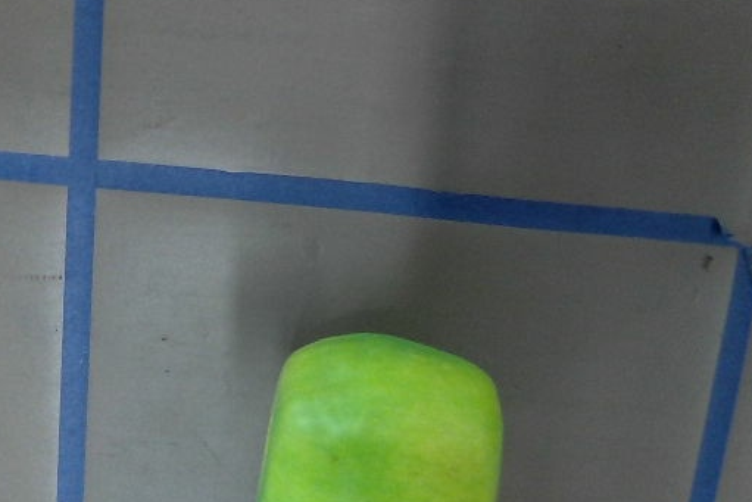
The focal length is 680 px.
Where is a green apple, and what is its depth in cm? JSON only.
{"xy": [378, 479], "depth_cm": 18.6}
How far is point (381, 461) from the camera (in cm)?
18.6
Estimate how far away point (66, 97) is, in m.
0.233
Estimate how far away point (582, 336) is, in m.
0.245
